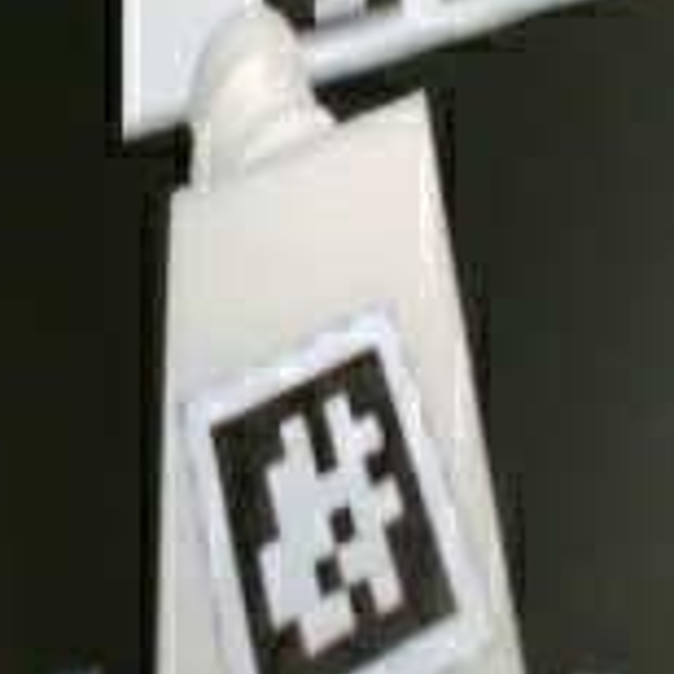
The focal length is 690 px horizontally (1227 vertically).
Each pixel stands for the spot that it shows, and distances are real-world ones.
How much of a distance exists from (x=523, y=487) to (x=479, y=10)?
9.0 cm

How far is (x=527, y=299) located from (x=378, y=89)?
5.8 centimetres

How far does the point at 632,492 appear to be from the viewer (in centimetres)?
17.2

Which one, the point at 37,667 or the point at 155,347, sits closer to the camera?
the point at 37,667

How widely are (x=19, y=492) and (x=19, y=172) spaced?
6.4cm

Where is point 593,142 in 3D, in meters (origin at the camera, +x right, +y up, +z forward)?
(0.072, 0.031, 0.202)

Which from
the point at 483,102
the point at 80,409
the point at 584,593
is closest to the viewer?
the point at 584,593

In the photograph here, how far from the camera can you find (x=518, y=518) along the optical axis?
0.562 feet

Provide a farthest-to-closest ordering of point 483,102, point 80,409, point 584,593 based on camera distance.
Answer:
point 483,102 → point 80,409 → point 584,593

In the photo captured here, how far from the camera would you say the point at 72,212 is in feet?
0.679

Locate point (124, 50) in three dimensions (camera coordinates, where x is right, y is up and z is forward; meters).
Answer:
(-0.070, 0.053, 0.225)

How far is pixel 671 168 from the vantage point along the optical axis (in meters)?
0.198

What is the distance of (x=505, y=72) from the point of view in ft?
0.695

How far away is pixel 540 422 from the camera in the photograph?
0.178m

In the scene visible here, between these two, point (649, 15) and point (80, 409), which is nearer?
point (80, 409)

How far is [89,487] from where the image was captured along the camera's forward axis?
17.9 centimetres

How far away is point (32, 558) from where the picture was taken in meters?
0.174

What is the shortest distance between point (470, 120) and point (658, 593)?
0.088 m

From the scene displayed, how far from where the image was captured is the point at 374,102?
21.1cm

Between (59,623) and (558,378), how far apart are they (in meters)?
0.131

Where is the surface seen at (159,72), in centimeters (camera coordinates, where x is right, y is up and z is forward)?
(-5.7, 4.8, 22.1)

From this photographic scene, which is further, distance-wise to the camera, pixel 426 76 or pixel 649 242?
pixel 426 76
